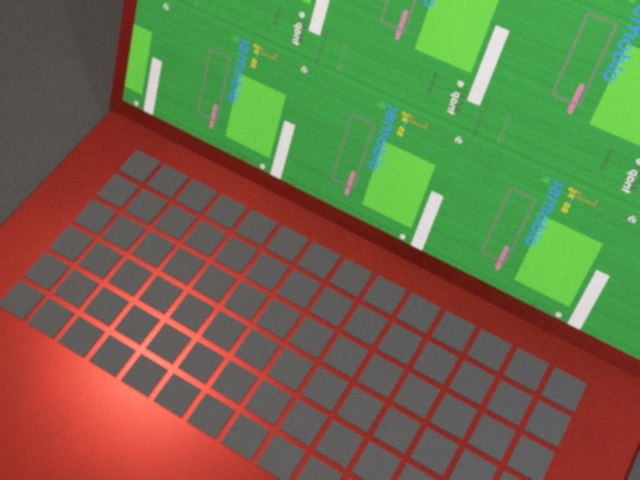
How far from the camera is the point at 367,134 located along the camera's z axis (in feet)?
1.326

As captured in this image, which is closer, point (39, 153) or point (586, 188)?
point (586, 188)

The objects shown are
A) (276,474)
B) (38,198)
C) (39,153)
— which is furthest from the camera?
(39,153)

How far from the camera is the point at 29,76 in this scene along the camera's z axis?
502 mm

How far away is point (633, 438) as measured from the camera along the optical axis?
0.374m

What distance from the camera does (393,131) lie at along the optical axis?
15.63 inches

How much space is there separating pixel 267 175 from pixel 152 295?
0.088 metres

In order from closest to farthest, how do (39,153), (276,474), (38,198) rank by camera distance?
1. (276,474)
2. (38,198)
3. (39,153)

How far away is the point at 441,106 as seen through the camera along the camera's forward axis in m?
0.381

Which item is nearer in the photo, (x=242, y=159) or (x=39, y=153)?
(x=242, y=159)

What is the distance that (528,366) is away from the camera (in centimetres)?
39.1

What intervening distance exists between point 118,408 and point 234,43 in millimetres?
187

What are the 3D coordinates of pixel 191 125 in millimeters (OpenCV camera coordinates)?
(-70, -62, 451)

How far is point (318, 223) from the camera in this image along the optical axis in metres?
0.433

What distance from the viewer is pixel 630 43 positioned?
0.335 metres

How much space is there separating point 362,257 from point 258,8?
13.3cm

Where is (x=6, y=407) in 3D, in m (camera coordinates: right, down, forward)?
(-0.144, 0.077, 0.382)

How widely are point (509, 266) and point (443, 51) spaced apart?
10.6cm

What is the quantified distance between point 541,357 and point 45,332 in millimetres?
238

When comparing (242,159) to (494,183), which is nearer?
(494,183)

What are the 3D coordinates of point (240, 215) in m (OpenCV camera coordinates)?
(-0.042, -0.013, 0.435)

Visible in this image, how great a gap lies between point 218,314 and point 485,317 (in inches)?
5.12

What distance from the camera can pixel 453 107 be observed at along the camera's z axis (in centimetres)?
37.9
